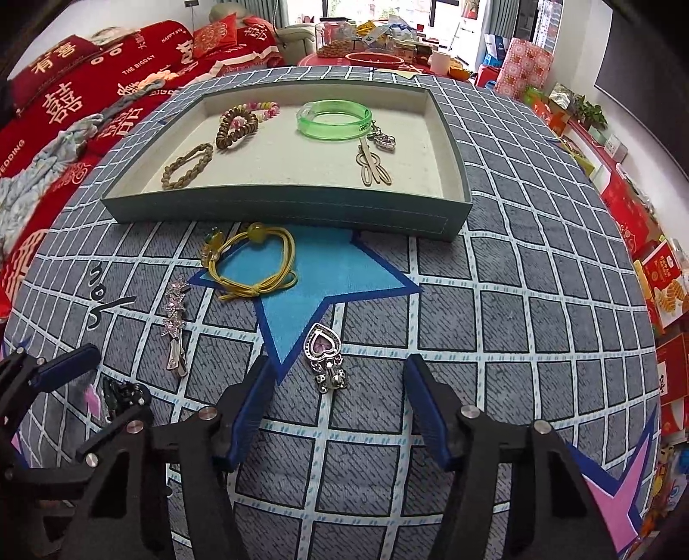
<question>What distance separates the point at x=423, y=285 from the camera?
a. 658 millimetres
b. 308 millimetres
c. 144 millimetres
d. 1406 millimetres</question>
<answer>c</answer>
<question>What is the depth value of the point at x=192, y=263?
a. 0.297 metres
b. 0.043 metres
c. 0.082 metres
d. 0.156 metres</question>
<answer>d</answer>
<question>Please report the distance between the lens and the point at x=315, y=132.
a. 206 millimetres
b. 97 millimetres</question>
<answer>a</answer>
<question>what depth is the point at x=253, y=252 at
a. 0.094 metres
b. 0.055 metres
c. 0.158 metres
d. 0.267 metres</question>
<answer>c</answer>
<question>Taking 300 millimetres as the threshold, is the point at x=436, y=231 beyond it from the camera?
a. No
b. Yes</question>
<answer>a</answer>
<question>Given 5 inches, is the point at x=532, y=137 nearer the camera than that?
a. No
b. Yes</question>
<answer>a</answer>
